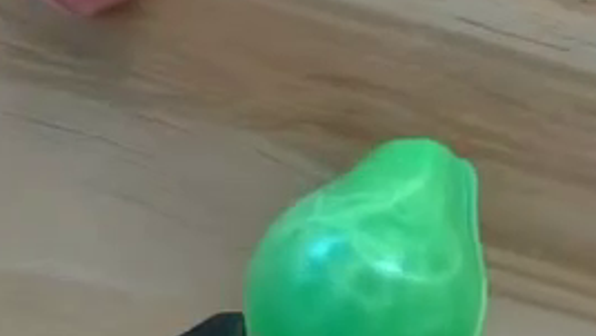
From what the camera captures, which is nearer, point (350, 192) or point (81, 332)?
point (350, 192)

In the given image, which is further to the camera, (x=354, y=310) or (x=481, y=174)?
(x=481, y=174)

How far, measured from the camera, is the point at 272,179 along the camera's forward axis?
17.1 cm

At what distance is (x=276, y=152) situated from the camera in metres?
0.170

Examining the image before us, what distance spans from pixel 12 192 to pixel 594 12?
0.141 m

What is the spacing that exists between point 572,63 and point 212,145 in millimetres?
87

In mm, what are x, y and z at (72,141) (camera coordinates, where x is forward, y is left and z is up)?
(169, 50, 6)

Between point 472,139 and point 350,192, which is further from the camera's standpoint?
point 472,139

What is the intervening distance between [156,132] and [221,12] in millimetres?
31

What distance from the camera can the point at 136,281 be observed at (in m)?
0.173

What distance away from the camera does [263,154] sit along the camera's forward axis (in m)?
0.170

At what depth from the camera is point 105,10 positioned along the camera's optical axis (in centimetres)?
16.7

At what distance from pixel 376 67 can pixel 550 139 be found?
4.5 cm

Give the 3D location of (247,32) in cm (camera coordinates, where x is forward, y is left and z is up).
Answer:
(16.7, 1.1, 3.0)

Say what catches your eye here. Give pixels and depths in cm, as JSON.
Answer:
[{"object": "green fruit", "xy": [368, 274], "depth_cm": 12.8}]

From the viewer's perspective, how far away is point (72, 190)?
0.560ft

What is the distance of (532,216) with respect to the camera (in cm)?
17.3

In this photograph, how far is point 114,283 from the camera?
17.3cm
